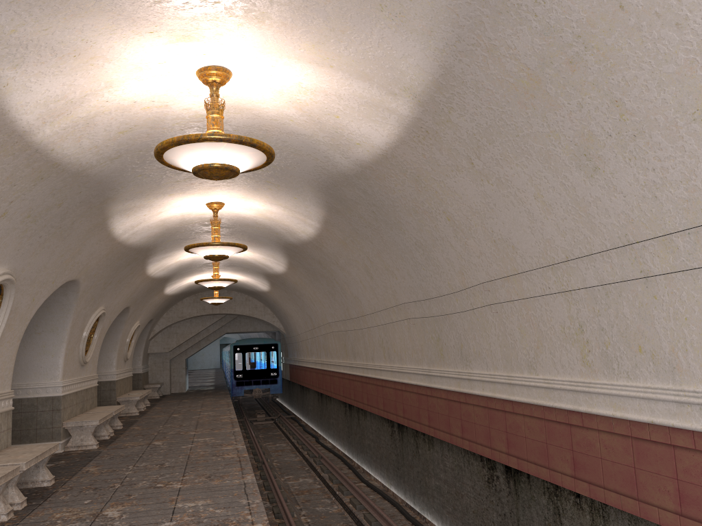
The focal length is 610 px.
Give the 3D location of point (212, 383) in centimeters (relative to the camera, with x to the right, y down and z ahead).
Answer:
(-705, 617, 3102)

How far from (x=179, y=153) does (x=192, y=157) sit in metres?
0.11

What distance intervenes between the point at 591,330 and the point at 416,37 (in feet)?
8.46

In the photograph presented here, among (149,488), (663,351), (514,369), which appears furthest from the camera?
(149,488)

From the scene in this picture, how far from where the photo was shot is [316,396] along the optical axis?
18907 millimetres

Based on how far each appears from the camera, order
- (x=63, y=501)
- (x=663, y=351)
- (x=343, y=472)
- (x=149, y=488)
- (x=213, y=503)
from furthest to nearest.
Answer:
(x=343, y=472), (x=149, y=488), (x=63, y=501), (x=213, y=503), (x=663, y=351)

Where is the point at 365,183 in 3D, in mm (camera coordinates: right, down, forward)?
(173, -935, 7117)

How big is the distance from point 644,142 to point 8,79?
4.24 metres

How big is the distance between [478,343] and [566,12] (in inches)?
164

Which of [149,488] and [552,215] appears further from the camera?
[149,488]

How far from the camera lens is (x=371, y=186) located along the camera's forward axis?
7.10m

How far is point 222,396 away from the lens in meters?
21.8

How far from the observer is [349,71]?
16.3 ft

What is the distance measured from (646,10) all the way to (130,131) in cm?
487

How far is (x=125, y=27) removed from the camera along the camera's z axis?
433 centimetres

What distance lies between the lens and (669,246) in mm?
3750

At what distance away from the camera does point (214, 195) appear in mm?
9429

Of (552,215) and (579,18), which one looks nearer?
(579,18)

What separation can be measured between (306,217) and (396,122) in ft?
14.5

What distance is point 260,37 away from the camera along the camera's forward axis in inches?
185

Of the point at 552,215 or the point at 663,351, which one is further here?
the point at 552,215

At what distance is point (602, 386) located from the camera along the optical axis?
15.2 ft

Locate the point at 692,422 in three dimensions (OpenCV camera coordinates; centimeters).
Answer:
(213, 99, 378)
